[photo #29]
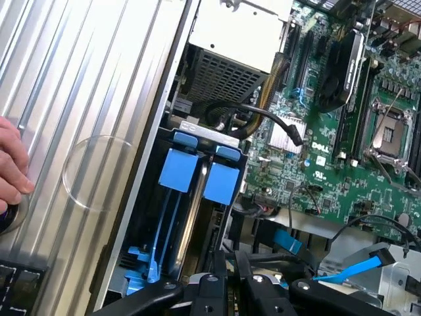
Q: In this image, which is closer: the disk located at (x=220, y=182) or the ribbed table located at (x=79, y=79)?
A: The disk.
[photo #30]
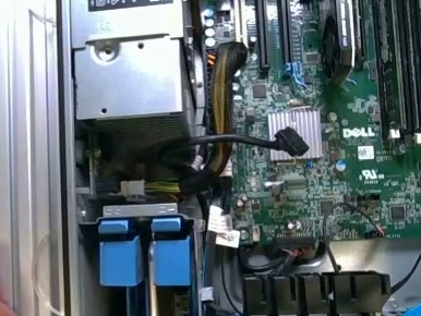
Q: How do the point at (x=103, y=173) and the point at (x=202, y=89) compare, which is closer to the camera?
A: The point at (x=103, y=173).
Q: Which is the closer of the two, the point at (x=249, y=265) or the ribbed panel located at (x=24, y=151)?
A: The point at (x=249, y=265).
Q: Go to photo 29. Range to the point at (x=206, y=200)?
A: 0.184 m.
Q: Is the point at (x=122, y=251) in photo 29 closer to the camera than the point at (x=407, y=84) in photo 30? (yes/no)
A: Yes.
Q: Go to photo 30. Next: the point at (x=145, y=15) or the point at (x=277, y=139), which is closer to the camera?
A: The point at (x=145, y=15).
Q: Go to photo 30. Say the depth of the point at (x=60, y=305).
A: 0.394 m.
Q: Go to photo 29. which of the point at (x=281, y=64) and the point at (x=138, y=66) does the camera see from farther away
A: The point at (x=138, y=66).
